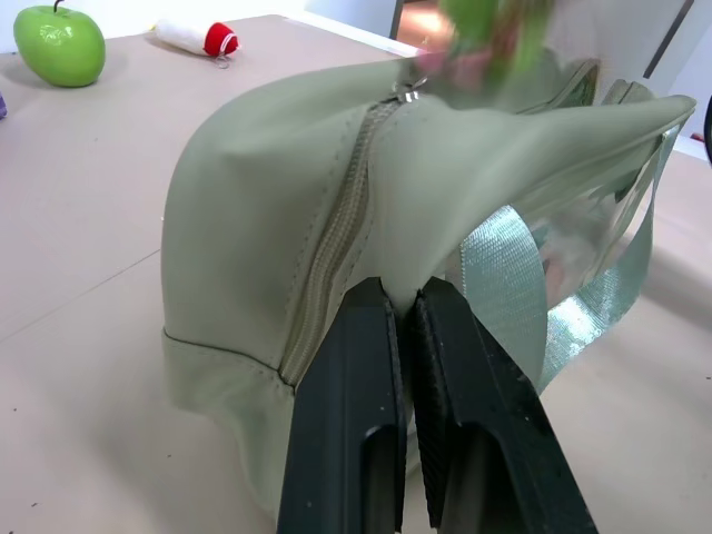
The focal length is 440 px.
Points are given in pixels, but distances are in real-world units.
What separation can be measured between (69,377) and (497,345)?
21.6cm

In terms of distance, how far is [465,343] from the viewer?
6.9cm

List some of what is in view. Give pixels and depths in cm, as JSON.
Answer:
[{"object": "red cap", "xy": [218, 40], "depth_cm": 53.7}, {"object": "slider", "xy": [412, 94], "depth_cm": 11.8}]

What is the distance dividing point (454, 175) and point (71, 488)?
0.193 m

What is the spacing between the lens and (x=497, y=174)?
0.306 feet

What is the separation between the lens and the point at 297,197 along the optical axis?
110 mm

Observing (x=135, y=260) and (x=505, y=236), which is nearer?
(x=505, y=236)

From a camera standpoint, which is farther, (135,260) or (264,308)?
(135,260)

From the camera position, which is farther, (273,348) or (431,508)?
(273,348)

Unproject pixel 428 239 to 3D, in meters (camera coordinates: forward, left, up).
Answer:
(0.087, -0.014, 0.006)

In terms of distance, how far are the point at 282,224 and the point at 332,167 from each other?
2.1 centimetres

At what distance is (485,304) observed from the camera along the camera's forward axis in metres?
0.102

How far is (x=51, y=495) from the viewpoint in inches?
6.79

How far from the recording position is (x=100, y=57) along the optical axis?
43.3cm

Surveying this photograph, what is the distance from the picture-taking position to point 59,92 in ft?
1.383

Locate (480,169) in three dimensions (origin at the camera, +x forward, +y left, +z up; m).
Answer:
(0.092, -0.026, 0.021)

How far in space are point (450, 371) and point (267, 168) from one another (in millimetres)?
70

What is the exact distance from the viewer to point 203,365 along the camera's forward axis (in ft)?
0.458
